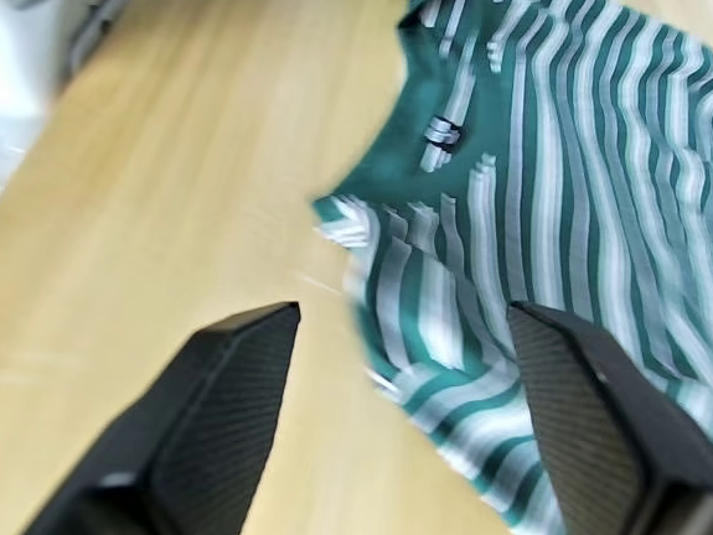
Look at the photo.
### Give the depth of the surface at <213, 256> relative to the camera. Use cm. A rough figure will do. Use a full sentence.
From the look of it, the surface at <213, 256> is 17 cm from the camera.

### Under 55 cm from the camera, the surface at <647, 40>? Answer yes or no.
yes

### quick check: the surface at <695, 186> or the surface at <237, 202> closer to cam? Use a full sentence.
Looking at the surface at <695, 186> and the surface at <237, 202>, what sits nearer the lens is the surface at <237, 202>.

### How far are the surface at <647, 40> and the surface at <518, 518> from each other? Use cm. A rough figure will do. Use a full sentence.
A string stretched from the surface at <647, 40> to the surface at <518, 518> would measure 33 cm.

